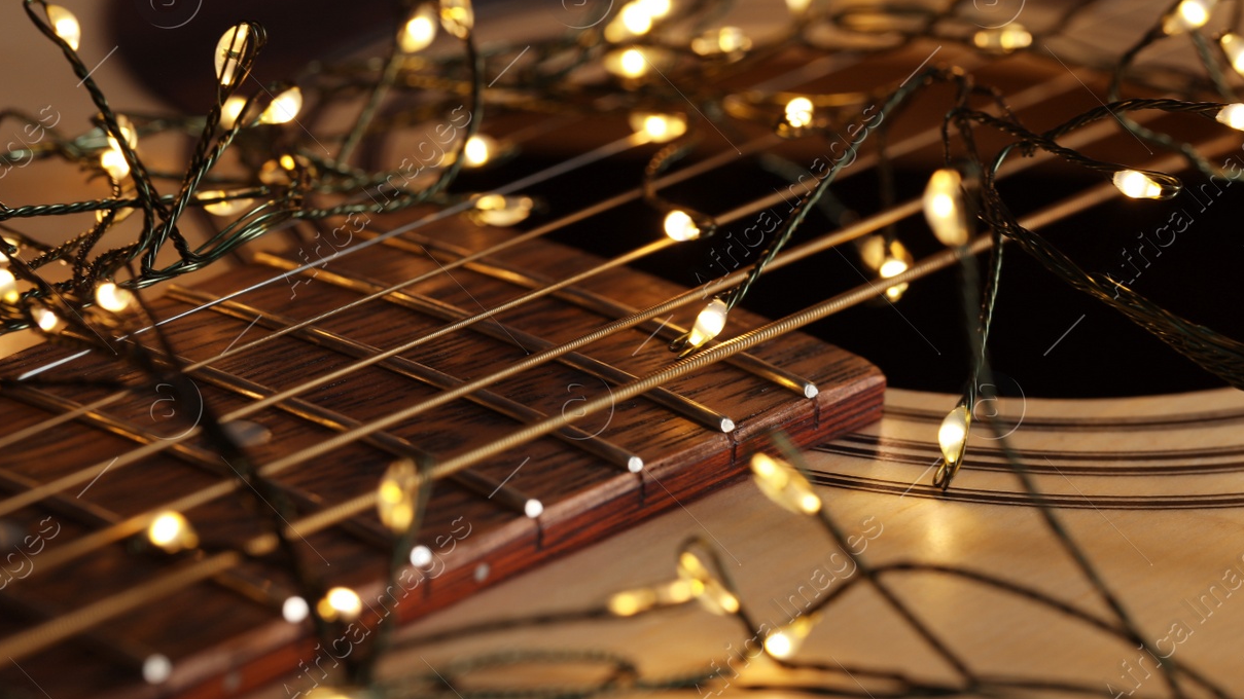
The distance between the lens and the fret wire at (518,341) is 213 millimeters.
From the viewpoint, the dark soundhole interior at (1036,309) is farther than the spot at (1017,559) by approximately 37 millimeters.
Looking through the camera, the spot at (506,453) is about 199 millimeters away.
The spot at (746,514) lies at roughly 202 millimeters from the camera.
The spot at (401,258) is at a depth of 230 millimeters.
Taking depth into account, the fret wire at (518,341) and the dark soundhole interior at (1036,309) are 54 millimeters apart.
